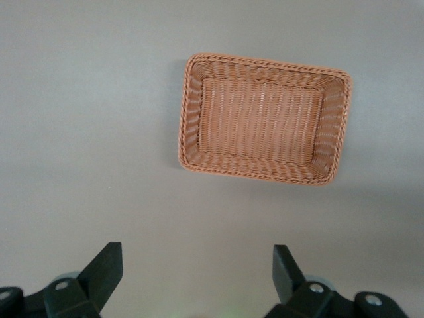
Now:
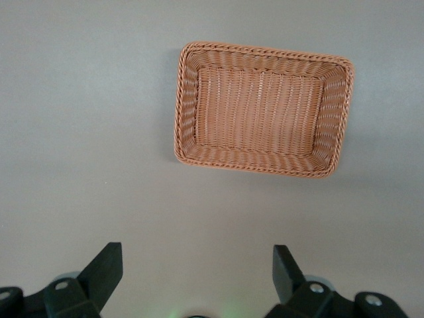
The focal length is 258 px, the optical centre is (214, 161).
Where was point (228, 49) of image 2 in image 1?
[232, 60]
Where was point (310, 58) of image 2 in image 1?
[310, 70]
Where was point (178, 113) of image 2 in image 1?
[183, 121]
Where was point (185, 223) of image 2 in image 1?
[187, 229]
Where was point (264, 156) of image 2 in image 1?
[265, 164]
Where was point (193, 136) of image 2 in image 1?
[197, 143]
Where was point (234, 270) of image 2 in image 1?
[234, 277]
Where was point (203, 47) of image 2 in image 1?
[208, 58]
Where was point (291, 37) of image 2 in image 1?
[292, 50]
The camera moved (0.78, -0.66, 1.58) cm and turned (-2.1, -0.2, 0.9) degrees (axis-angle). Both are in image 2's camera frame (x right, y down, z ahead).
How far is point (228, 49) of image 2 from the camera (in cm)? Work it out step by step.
In image 1: (232, 60)
Lens distortion: small
Without the rotation = (232, 60) rotated by (2.1, 0.2, -0.9) degrees = (231, 49)
Parallax in x = 231 - 228 = 3 px, too small to triangulate
Estimated depth ≈ 49.6 cm
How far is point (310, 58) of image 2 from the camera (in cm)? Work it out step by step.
In image 1: (310, 70)
Lens distortion: small
Without the rotation = (310, 70) rotated by (2.1, 0.2, -0.9) degrees = (311, 58)
Parallax in x = 311 - 310 = 1 px, too small to triangulate
Estimated depth ≈ 49.7 cm
